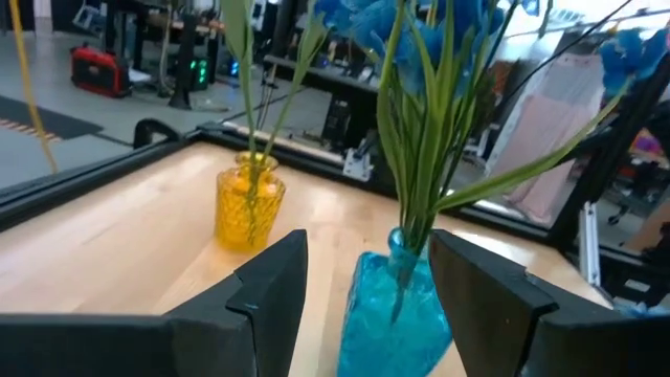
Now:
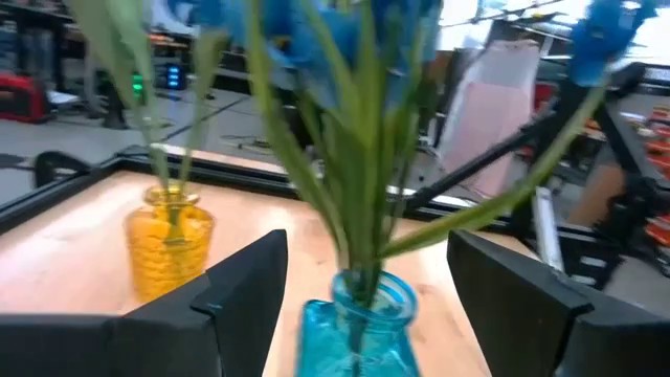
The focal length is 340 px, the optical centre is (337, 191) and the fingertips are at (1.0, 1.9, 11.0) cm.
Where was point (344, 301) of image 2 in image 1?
[398, 247]
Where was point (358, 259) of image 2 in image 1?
[415, 213]
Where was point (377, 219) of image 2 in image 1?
[436, 179]
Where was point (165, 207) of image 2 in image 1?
[250, 169]
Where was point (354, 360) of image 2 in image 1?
[399, 296]
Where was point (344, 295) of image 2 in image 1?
[398, 243]
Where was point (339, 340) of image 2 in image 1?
[389, 279]
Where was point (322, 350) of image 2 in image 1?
[374, 287]
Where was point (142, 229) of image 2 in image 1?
[229, 185]
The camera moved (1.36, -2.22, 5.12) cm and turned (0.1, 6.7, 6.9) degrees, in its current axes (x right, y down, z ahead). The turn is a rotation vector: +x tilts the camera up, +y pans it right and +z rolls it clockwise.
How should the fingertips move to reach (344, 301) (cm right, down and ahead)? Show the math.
Same point in image 1: (398, 247)
Lens distortion: small
Corrected for the turn = (398, 247) rotated by (-0.1, -6.7, -6.9) degrees = (364, 242)
Disparity in y = 242 - 301 = -59 px
Pixels from centre = 242 - 191 = 51 px
Depth = (focal length · move down - pixels from centre · move ahead) / disparity = (340 · (-2.22) - 51 · 5.12) / (-59) = (-754.8 - 261.12) / (-59) = -1015.92 / (-59) = 17.2 cm
Right of the camera = (x - centre x) · depth / focal length = (344 - 337) · 17.2 / 340 = 0.4 cm
Down from the camera = (y - centre y) · depth / focal length = (301 - 191) · 17.2 / 340 = 5.6 cm
Offset = (right, down, depth) - fingertips = (0.4, 5.6, 17.2) - (1.0, 1.9, 11.0) = (-0.6, 3.7, 6.2) cm
Is that point where the fingertips would close? no
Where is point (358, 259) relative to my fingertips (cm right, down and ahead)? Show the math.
Same point in image 1: (415, 213)
Lens distortion: small
Corrected for the turn = (415, 213) rotated by (-0.1, -6.7, -6.9) degrees = (376, 206)
Disparity in y = 206 - 259 = -53 px
Pixels from centre = 206 - 191 = 15 px
Depth = (focal length · move down - pixels from centre · move ahead) / disparity = (340 · (-2.22) - 15 · 5.12) / (-53) = (-754.8 - 76.8) / (-53) = -831.6 / (-53) = 15.7 cm
Right of the camera = (x - centre x) · depth / focal length = (358 - 337) · 15.7 / 340 = 1.0 cm
Down from the camera = (y - centre y) · depth / focal length = (259 - 191) · 15.7 / 340 = 3.1 cm
Offset = (right, down, depth) - fingertips = (1.0, 3.1, 15.7) - (1.0, 1.9, 11.0) = (0.0, 1.2, 4.7) cm
Is that point where the fingertips would close? no
